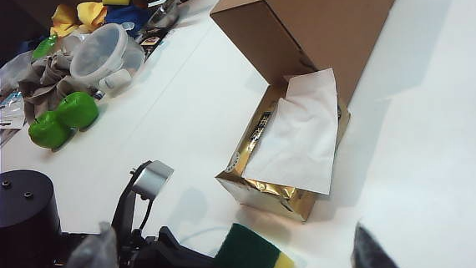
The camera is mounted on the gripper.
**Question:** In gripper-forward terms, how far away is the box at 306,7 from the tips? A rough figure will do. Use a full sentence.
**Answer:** In the pointing direction, the distance still to close between the jaws and the box at 306,7 is 32cm.

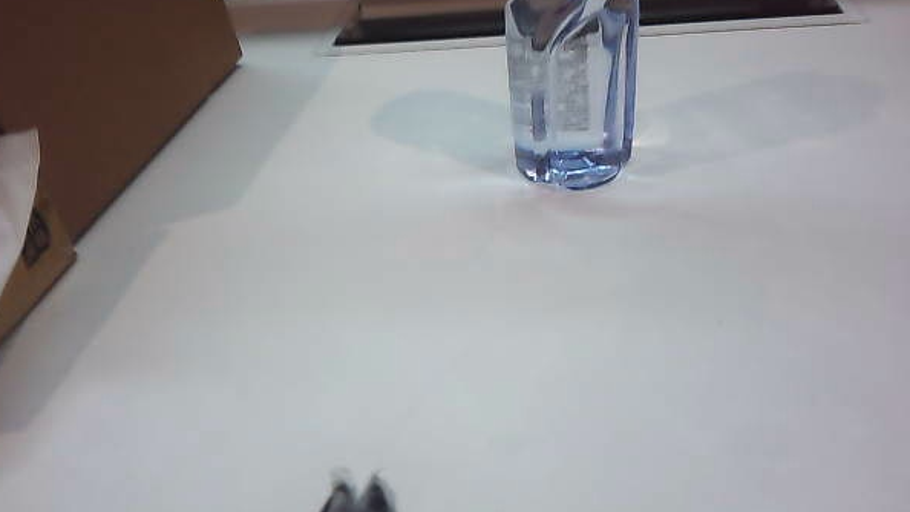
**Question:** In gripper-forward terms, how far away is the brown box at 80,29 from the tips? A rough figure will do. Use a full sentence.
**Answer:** In the pointing direction, the distance still to close between the jaws and the brown box at 80,29 is 31cm.

